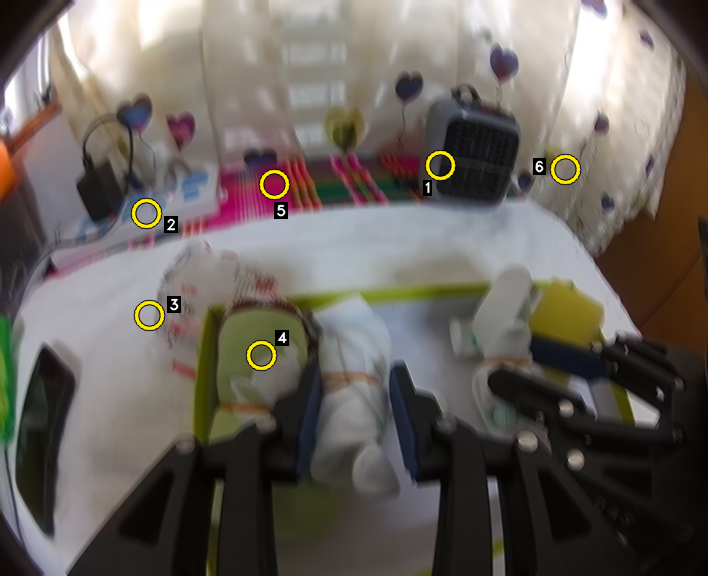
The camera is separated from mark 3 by sixteen centimetres.
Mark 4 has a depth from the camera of eleven centimetres.
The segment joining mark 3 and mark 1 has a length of thirty centimetres.
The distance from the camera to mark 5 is thirty centimetres.
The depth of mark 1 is twenty-five centimetres.
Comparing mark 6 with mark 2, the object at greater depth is mark 6.
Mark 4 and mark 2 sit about twenty-five centimetres from each other.
